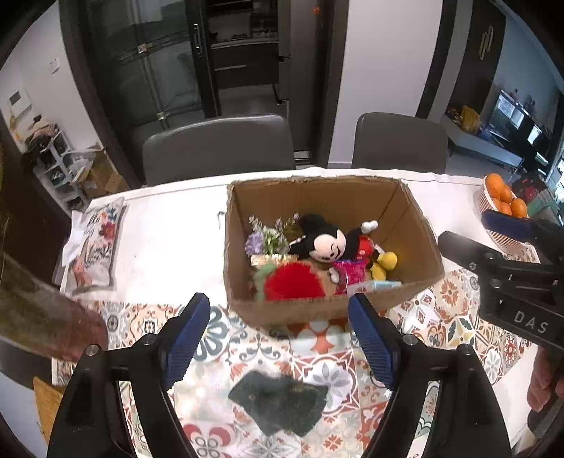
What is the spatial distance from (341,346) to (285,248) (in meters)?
0.172

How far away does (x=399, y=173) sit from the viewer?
1.651ft

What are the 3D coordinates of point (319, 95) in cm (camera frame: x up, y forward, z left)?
(87.9, 122.3, -25.0)

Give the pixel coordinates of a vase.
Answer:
(40, 317)

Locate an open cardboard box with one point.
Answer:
(317,310)

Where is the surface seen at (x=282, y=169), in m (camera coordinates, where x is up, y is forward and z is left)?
(0.142, 0.512, -0.001)

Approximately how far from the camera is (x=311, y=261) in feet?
1.182

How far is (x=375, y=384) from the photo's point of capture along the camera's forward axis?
24.5cm

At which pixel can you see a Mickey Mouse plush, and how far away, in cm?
(327, 242), 30.7 cm

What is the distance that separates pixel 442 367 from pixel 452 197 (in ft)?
2.014

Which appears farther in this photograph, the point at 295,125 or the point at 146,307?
the point at 295,125

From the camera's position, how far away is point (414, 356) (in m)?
0.060

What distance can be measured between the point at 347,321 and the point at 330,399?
12.7cm

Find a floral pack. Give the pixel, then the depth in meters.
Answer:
(95, 246), 0.319 meters

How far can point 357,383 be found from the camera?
0.249 metres

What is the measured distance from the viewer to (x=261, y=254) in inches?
11.79

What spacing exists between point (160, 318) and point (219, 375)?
13.6 cm

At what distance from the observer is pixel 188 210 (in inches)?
16.99

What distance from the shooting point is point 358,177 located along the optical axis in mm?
269

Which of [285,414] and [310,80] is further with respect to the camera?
[310,80]

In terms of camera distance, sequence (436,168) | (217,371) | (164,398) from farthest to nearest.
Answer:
1. (436,168)
2. (217,371)
3. (164,398)
